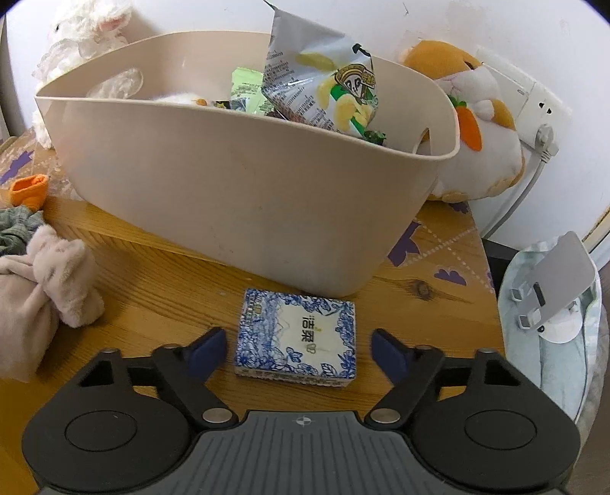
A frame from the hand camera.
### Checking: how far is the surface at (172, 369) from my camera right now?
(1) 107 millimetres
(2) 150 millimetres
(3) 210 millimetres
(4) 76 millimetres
4

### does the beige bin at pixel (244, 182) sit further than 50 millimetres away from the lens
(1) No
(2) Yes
2

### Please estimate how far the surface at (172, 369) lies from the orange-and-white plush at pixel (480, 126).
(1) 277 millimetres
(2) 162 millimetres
1

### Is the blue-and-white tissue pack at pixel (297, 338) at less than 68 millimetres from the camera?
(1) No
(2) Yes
1

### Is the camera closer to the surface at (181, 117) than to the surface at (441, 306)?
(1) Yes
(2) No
1

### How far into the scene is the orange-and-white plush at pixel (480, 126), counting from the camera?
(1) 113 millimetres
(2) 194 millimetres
2

